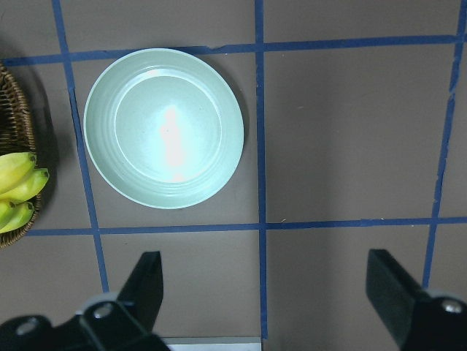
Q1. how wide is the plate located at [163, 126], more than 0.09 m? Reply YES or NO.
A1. YES.

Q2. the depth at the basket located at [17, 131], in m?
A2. 0.435 m.

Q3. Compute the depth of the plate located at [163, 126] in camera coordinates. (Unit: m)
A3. 0.435 m.

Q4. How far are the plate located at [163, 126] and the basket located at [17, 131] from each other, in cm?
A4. 18.7 cm.

